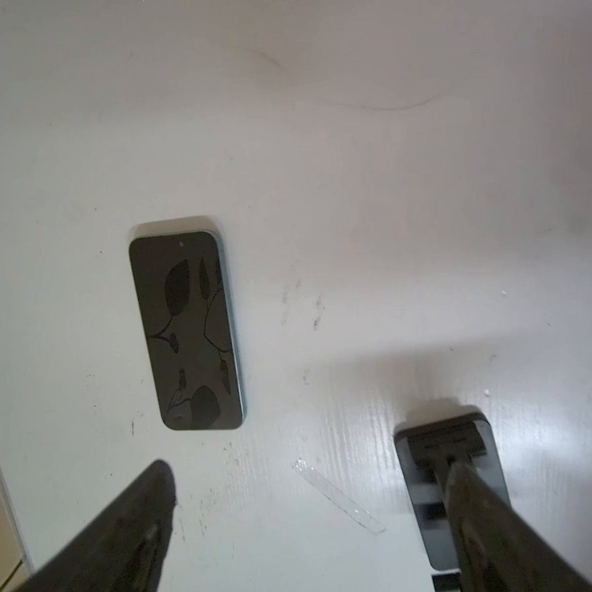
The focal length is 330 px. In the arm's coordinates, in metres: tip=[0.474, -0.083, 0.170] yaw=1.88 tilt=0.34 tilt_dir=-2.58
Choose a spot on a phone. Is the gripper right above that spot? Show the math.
Phone: at (178, 268)
Spot straight below the gripper: (328, 336)
Offset right in the picture ~ -0.110 m
Offset up in the picture ~ 0.048 m
Picture right, in the arm's axes = (cos(yaw), sin(yaw)) = (cos(1.88), sin(1.88)) = (-0.304, 0.953)
Picture up, in the arm's axes = (-sin(yaw), cos(yaw)) = (-0.953, -0.304)
Move = offset right * picture right + offset up * picture up = -0.110 * (-0.304, 0.953) + 0.048 * (-0.953, -0.304) = (-0.012, -0.119) m
Goal = tip + move = (0.474, -0.083) + (-0.012, -0.119) = (0.462, -0.202) m
Distance to move = sqrt((-0.012)**2 + (-0.119)**2) = 0.120 m
Lined up (within 0.02 m)? 0.120 >= 0.02, so no
